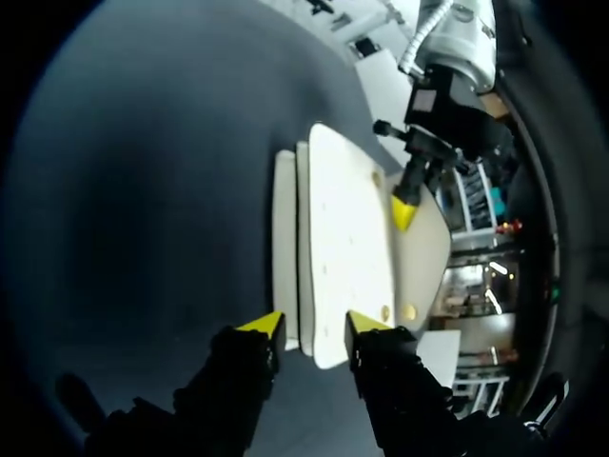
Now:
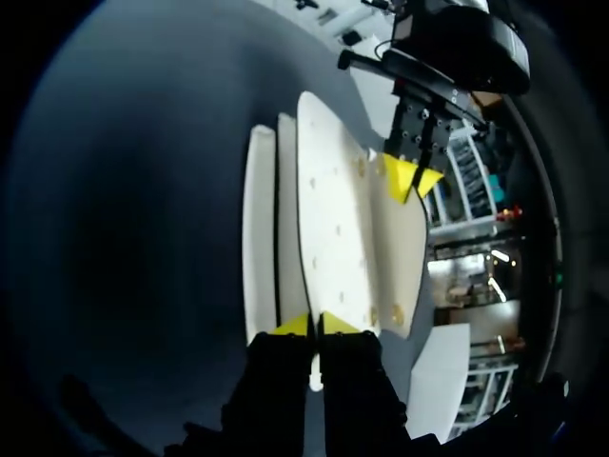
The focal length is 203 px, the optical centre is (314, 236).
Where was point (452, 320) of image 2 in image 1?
[446, 328]
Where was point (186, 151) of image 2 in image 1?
[222, 171]
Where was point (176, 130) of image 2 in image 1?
[213, 151]
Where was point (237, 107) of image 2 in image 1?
[263, 129]
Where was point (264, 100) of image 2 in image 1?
[285, 122]
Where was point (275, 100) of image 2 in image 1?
[294, 121]
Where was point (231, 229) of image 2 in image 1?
[259, 238]
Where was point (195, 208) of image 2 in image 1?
[231, 220]
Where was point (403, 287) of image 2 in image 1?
moved
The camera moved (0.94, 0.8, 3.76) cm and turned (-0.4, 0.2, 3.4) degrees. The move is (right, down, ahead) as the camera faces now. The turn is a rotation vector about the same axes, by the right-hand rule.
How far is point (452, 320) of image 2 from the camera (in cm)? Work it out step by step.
Match in image 1: (446, 328)
Lens distortion: too large to triangulate
Depth ~ 319.3 cm
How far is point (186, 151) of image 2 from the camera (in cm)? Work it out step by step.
Match in image 1: (222, 171)
Lens distortion: too large to triangulate
Depth ~ 11.0 cm
